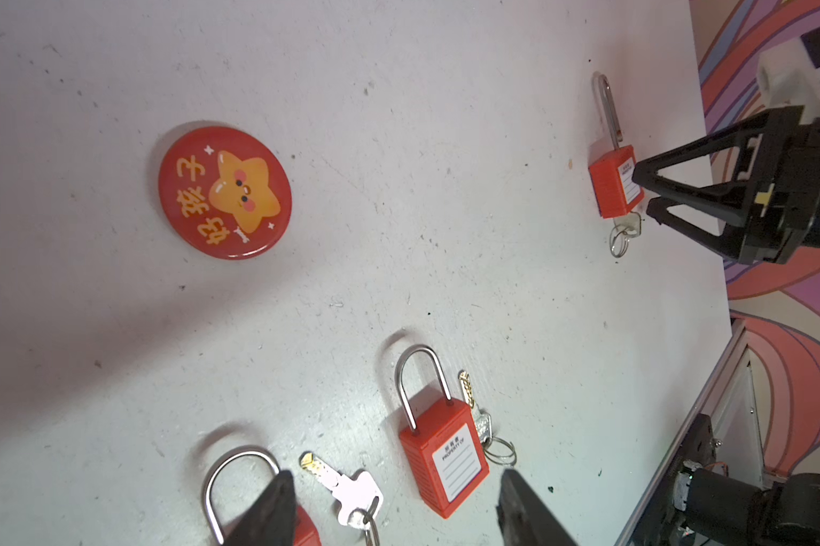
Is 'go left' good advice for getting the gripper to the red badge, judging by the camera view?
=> yes
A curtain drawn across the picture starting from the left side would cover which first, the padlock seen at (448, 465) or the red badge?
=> the red badge
